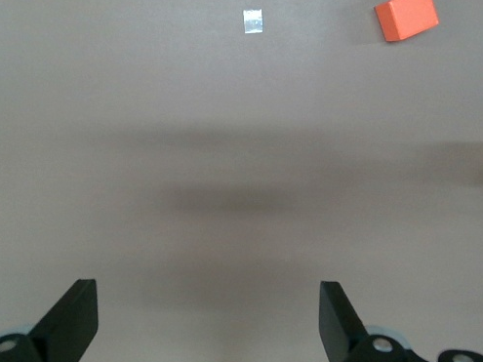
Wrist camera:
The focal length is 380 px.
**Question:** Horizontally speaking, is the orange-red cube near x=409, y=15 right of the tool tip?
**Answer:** Yes.

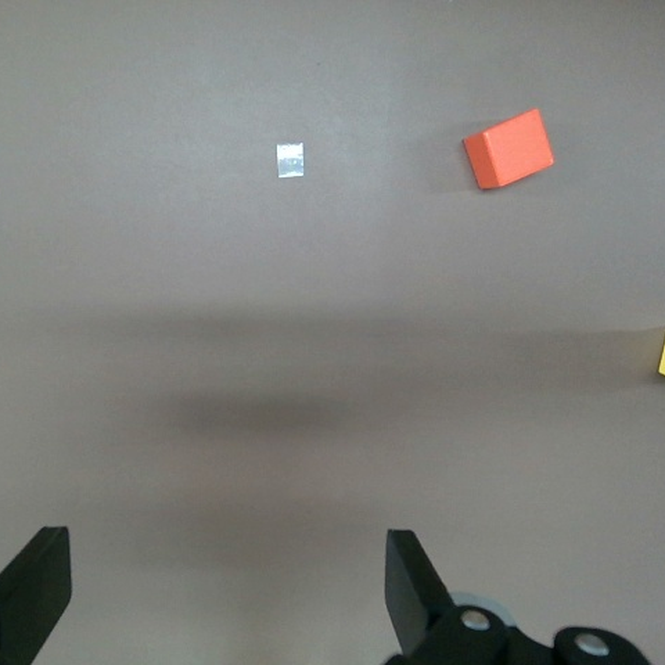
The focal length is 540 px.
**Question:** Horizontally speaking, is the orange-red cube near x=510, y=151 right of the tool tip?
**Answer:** Yes.

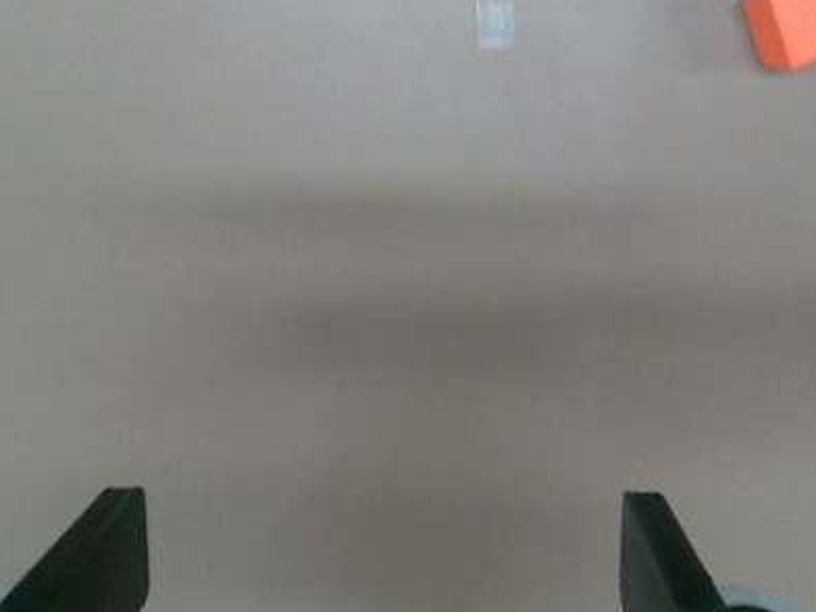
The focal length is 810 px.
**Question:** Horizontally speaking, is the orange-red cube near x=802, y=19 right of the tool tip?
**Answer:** Yes.

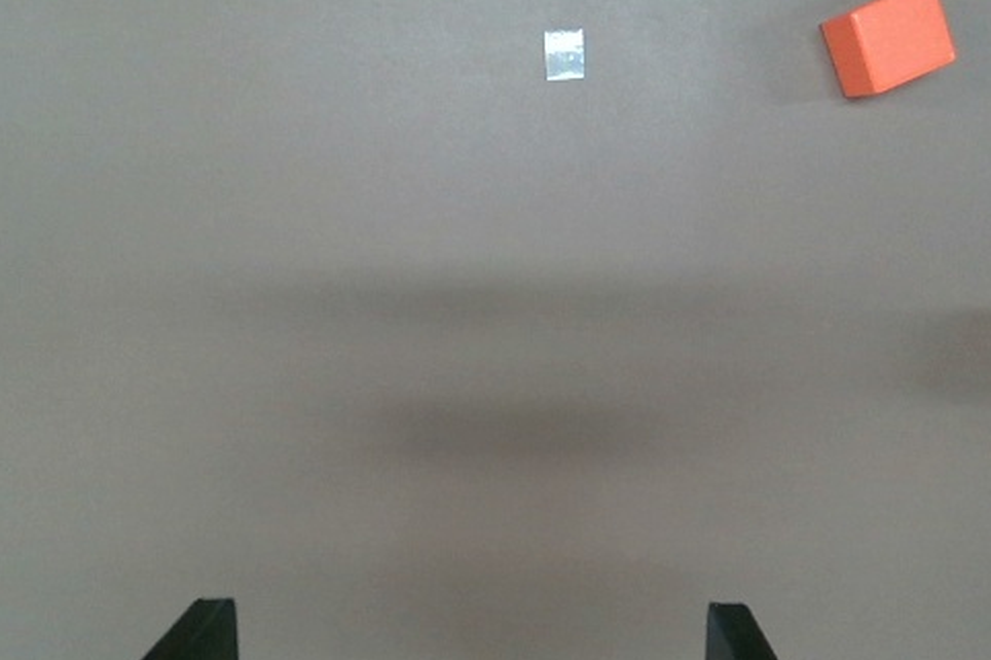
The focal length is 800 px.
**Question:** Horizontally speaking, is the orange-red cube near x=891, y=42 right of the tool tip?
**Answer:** Yes.

